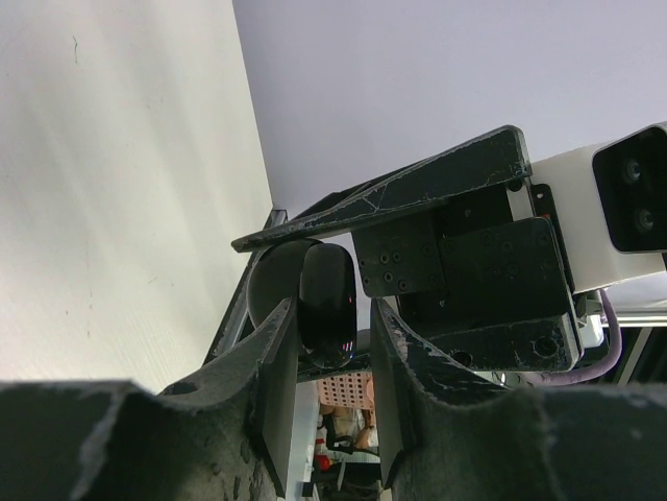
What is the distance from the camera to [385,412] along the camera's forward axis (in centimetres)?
9.7

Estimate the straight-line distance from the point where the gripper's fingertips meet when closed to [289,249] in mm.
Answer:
29

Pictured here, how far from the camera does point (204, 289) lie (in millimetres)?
450

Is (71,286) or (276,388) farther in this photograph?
(71,286)

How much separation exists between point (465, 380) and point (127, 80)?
0.35 meters

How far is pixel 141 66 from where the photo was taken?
34.0 centimetres

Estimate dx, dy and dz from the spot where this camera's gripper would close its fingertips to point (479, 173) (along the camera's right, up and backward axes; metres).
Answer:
(0.059, 0.050, -0.015)

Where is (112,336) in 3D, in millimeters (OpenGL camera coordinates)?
(-165, -63, -292)

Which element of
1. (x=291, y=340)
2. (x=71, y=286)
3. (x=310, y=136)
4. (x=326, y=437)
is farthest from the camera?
(x=326, y=437)

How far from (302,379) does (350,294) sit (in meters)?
0.04

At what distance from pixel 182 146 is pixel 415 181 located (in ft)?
1.04

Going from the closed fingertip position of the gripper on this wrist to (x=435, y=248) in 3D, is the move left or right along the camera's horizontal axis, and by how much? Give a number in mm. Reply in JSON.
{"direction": "right", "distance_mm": 48}

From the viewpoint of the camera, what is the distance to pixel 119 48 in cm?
31.2

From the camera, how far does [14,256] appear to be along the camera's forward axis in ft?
0.71

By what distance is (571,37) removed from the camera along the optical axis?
23.99 inches

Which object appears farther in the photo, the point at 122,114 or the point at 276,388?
the point at 122,114

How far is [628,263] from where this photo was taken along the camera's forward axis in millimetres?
162

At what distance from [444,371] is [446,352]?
0.299 feet

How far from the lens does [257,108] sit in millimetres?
704

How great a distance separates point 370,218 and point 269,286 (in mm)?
49

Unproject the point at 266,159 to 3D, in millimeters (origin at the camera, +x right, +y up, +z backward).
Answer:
(-137, 168, -756)

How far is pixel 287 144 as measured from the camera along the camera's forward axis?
73.8 cm

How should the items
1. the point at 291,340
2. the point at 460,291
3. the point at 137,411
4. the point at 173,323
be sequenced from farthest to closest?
the point at 173,323
the point at 460,291
the point at 291,340
the point at 137,411

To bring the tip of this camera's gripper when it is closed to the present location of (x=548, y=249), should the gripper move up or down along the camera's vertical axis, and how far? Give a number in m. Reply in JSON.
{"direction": "up", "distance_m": 0.019}

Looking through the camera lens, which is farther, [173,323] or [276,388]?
[173,323]

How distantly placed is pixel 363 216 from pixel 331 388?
3.177 ft

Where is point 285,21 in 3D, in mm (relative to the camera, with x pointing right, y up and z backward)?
(-85, 354, -627)
